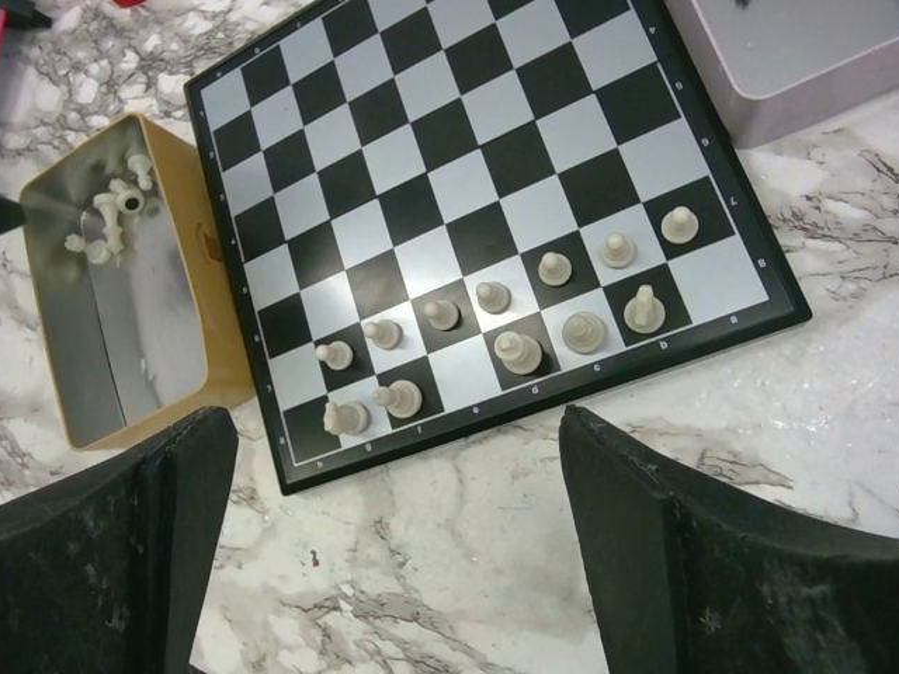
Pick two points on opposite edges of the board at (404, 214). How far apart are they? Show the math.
True size ≈ 28.0 cm
Opposite edges: (228, 273), (714, 113)
Size in pixels = √((714 − 228)² + (273 − 113)²) = 512 px
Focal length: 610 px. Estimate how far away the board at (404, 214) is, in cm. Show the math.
Depth = focal length × true size / size in pixels = 610 × 28.0 / 512 = 33.4 cm
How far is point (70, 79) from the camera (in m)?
0.478
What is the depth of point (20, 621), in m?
0.070
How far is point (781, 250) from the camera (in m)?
0.268
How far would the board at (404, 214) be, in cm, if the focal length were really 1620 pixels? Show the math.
Depth = focal length × true size / size in pixels = 1620 × 28.0 / 512 = 88.6 cm
